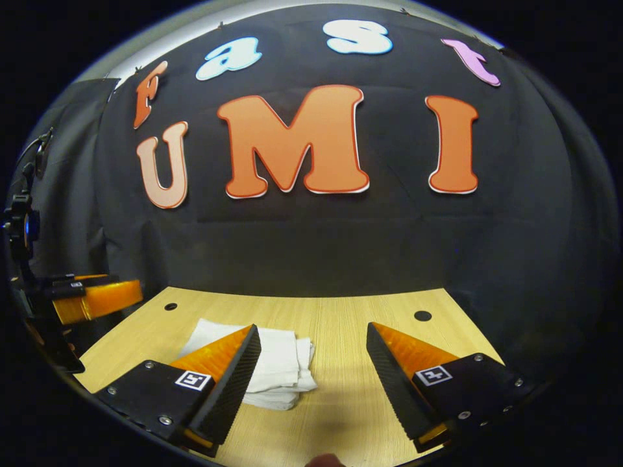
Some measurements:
(1) Under 6 inches from the camera, the trousers located at x=280, y=366?
Solution: no
(2) depth from camera for the black cloth wall located at x=307, y=233
Tell me briefly.
Solution: Somewhere near 21.1 inches.
(3) How far off is point x=385, y=181 from whoever took this picture? Tell me briefly.
Solution: Approximately 18.0 inches.
(4) Which of point x=324, y=192 and point x=232, y=377 is at the front, depth-wise? Tell me briefly.
Solution: Point x=232, y=377, I think.
(5) Please verify whether the lens is less than 8 inches from point x=385, y=213.
Solution: no
(6) How far does the camera sit from point x=426, y=119? Tell me briefly.
Solution: Somewhere near 15.0 inches.
(7) How far from the camera would you say point x=293, y=83 is? Answer in a sentence.
Solution: I'd estimate 15.2 inches.
